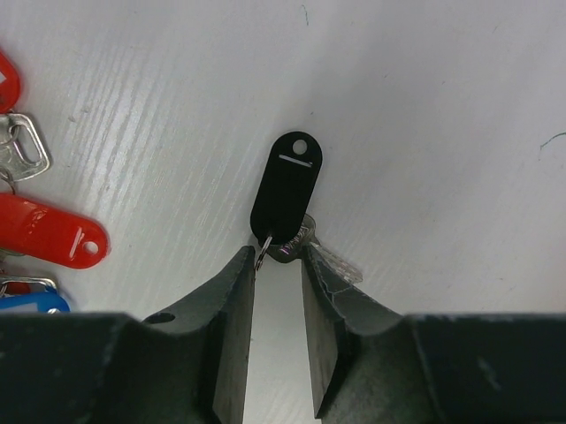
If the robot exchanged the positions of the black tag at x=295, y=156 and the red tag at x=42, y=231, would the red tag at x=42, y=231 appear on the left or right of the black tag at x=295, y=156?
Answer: Right.
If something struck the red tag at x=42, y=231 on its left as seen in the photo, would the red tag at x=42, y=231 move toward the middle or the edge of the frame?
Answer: The middle.
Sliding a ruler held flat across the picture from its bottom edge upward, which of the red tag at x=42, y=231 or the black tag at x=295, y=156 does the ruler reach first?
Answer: The red tag.
